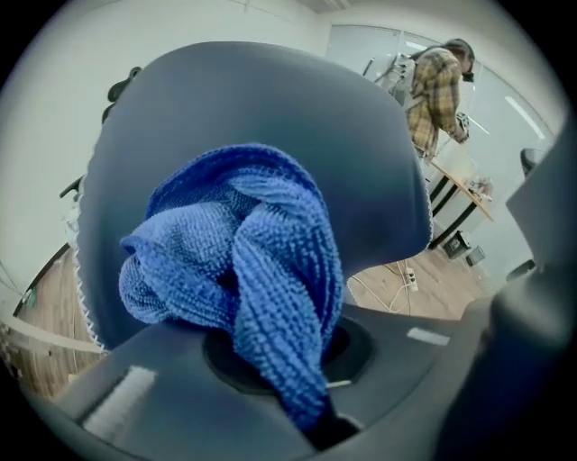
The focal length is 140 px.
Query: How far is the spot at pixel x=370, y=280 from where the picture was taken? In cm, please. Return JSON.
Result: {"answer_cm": 86}
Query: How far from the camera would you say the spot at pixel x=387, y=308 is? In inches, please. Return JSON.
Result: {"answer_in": 29}
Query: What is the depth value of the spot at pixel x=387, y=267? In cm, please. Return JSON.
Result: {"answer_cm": 94}
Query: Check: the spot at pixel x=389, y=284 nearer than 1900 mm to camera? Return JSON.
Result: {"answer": true}
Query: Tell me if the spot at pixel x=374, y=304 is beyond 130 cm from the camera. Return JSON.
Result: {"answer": false}
